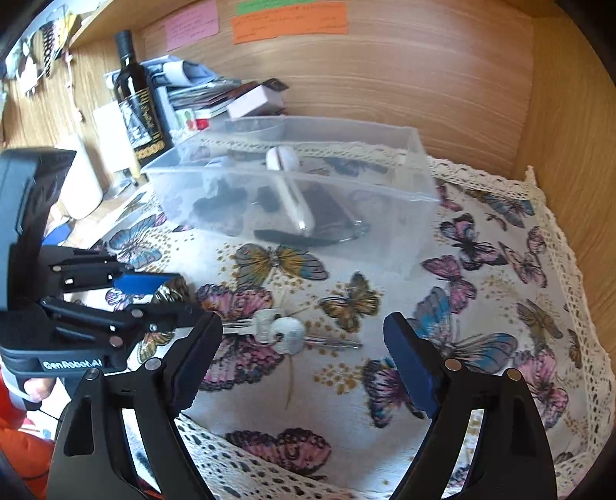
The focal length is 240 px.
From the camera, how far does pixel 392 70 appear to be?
264mm

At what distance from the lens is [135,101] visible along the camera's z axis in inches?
9.18

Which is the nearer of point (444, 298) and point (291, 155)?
point (444, 298)

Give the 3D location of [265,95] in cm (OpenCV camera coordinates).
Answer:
(-5.7, -24.6, 30.3)

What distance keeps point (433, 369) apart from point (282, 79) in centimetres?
44.1

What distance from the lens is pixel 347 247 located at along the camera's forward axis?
0.588 ft

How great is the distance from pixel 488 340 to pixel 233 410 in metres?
0.17

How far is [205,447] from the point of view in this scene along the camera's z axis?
0.306ft

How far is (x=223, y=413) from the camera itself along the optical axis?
0.364 ft

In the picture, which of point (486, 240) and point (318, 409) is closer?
point (318, 409)

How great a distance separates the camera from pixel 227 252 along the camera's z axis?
0.20 metres

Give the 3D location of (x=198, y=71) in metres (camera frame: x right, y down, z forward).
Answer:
(-0.186, -0.331, 0.301)

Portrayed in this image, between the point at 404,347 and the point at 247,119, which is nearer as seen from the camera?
the point at 404,347

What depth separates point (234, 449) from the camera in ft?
0.31

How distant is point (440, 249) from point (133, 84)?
0.45 metres

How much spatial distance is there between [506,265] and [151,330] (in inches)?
11.57

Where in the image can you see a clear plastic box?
[385,215]

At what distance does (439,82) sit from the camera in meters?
0.25
